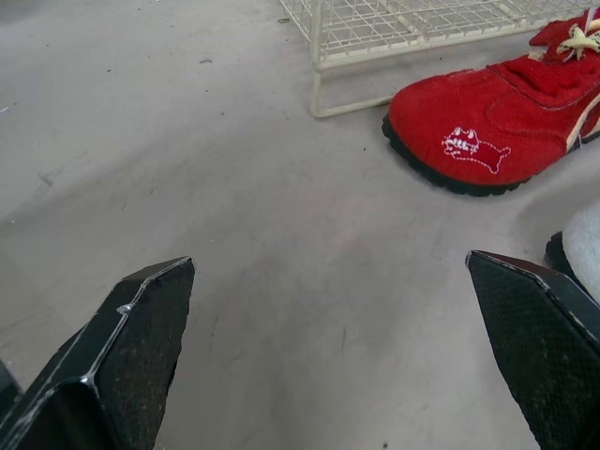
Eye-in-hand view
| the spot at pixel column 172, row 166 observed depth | 17.7 centimeters |
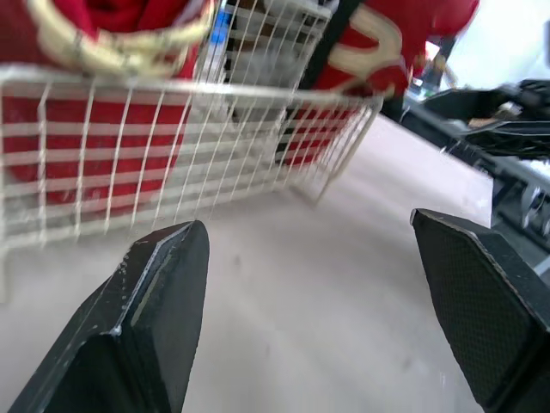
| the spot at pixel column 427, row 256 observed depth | 9.1 centimeters |
